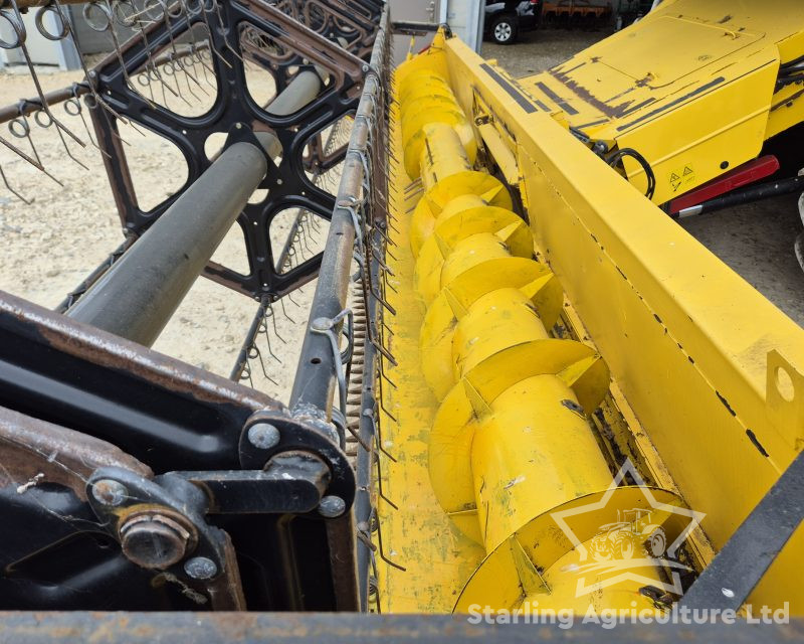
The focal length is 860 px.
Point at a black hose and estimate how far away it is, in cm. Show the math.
Pixel: (641, 162)
Edge pixels: (617, 150), (655, 185)
Span in the image = sqrt((655 - 617)**2 + (185 - 150)**2) = 52 px
Real span ~ 18.3 cm
Depth = focal length * real span / span in the image = 860 * 18.3 / 52 = 302.7 cm
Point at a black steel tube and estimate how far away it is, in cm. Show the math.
Pixel: (172, 250)
Edge pixels: (106, 330), (260, 133)
Span in the image = sqrt((260 - 106)**2 + (330 - 133)**2) = 250 px
Real span ~ 71.9 cm
Depth = focal length * real span / span in the image = 860 * 71.9 / 250 = 247.3 cm
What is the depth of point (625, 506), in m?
1.63
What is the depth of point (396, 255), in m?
3.11
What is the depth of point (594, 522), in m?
1.64
